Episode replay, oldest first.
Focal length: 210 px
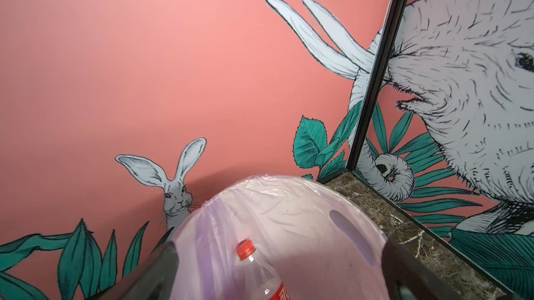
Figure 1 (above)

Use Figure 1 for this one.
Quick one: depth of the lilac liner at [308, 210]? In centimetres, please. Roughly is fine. 36 centimetres
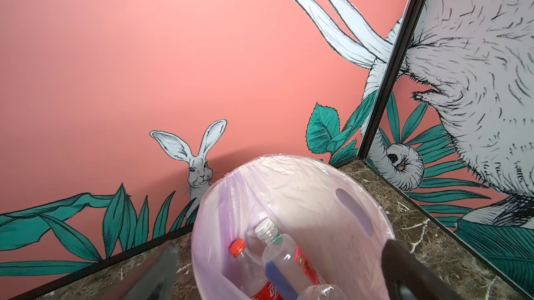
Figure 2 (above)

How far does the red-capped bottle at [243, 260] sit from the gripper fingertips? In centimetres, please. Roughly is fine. 37 centimetres
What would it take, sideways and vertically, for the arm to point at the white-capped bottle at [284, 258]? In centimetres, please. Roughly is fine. Right 1 centimetre / down 25 centimetres
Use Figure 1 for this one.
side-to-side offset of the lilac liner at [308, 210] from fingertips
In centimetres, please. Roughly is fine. Right 6 centimetres
